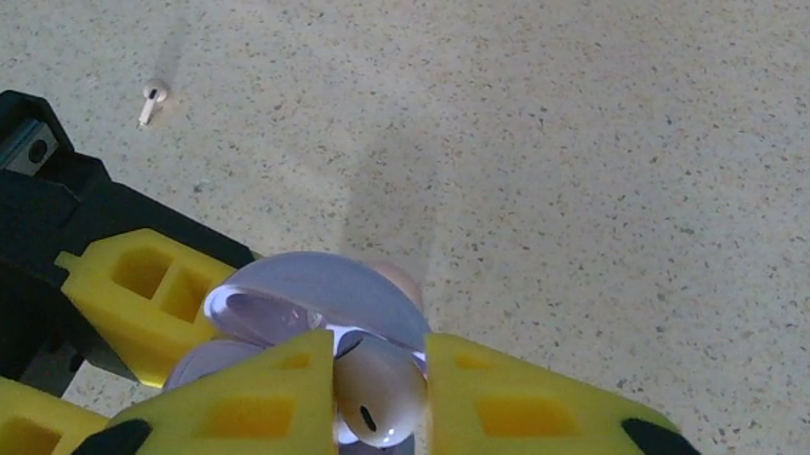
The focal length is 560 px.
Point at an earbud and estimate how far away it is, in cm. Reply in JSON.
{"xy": [379, 384], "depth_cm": 9.0}
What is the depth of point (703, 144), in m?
0.341
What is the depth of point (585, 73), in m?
0.371
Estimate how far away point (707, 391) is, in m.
0.272
